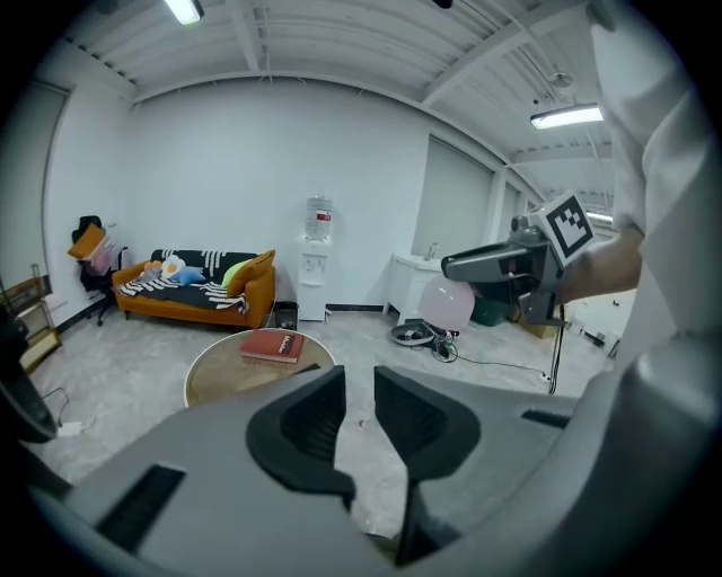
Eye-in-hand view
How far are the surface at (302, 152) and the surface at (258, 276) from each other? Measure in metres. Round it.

1.38 metres

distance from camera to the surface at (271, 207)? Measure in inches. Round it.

63 inches

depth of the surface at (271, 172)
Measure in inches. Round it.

58 inches

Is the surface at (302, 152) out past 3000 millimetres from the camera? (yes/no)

no

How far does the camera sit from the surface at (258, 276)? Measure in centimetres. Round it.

128 centimetres

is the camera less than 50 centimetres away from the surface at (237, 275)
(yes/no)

no

